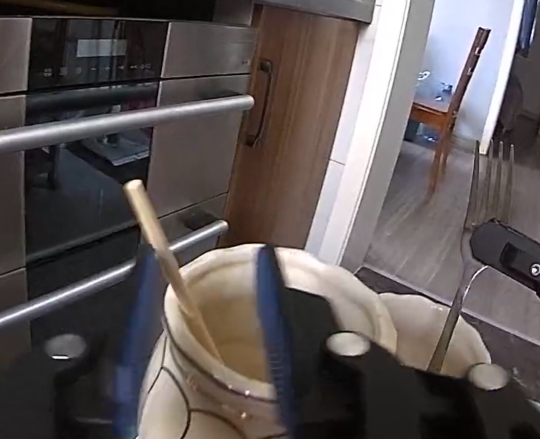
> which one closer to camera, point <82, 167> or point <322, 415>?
point <322, 415>
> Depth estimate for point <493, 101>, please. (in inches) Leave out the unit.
127.7
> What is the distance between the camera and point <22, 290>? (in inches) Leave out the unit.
19.8
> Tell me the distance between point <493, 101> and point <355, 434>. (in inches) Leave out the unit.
147.2
